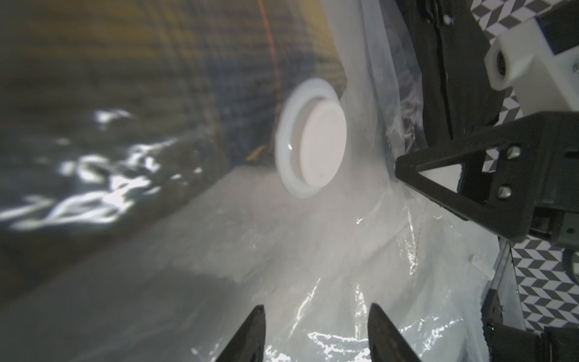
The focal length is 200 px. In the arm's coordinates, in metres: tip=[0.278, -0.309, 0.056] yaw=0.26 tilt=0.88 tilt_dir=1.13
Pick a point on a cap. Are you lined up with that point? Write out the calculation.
Cap: pixel (312, 147)
Where the gripper would land if lowered straight down: (261, 284)
Gap right in the image ≈ -0.003 m
Gap up in the image ≈ 0.067 m
Image right, in the arm's axes = (cos(yaw), sin(yaw)) = (cos(0.26), sin(0.26)) = (0.966, 0.257)
Image up, in the arm's axes = (-sin(yaw), cos(yaw)) = (-0.257, 0.966)
Move = gap right · image right + gap up · image up = -0.003 · (0.966, 0.257) + 0.067 · (-0.257, 0.966) = (-0.020, 0.064) m
Goal = tip + move = (0.278, -0.309) + (-0.020, 0.064) = (0.258, -0.245) m
Length of the move = √((-0.020)² + 0.064²) = 0.067 m
Lined up (within 0.02 m)? 0.067 ≥ 0.02, so no
